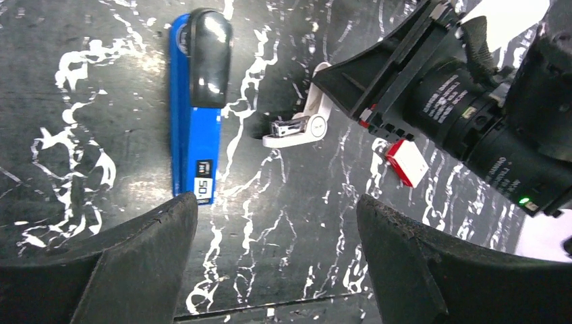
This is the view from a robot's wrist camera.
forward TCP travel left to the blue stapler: 103 mm
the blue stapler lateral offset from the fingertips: Left: 49 mm
